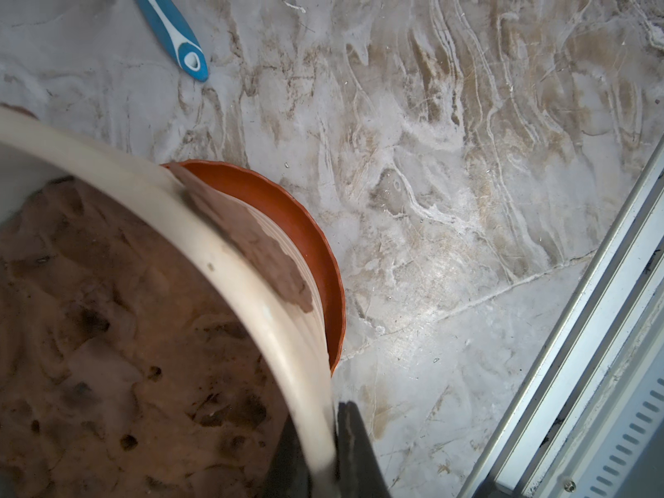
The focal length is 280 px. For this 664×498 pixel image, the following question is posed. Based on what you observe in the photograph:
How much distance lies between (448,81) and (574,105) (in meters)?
0.107

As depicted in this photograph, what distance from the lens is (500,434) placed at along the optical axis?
256 mm

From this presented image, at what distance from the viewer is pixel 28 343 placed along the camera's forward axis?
12.2 cm

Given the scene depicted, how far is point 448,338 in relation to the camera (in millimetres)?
247

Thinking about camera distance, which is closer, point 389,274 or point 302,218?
point 302,218

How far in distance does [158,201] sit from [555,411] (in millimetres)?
348

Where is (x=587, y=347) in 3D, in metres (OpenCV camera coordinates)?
(0.231, 0.084, 0.254)

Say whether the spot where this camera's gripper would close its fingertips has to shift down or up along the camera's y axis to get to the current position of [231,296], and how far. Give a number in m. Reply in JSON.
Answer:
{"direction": "up", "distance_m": 0.043}

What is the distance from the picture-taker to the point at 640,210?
0.247 metres

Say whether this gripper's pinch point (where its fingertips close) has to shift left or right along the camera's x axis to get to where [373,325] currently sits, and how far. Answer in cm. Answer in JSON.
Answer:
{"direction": "right", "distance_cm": 3.8}

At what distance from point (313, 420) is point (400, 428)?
0.745 feet

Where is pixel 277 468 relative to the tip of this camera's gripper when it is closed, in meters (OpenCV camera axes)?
(-0.011, -0.005, -0.030)

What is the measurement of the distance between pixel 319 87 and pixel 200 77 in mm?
93

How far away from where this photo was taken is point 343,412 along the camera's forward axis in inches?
3.27

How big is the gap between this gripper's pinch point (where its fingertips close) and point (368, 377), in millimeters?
165

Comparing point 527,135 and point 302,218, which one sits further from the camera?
point 527,135

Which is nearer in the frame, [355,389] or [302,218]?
[302,218]

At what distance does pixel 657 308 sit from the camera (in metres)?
0.253

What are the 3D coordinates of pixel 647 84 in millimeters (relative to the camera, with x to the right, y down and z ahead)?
(258, -126, 239)

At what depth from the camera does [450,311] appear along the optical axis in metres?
0.245

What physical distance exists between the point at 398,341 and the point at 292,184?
0.513 ft

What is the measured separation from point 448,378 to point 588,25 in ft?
0.967

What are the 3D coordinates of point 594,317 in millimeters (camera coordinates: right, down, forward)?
(235, 58, 252)

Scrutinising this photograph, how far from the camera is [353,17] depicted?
0.226 m

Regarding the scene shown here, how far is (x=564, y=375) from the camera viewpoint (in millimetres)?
255
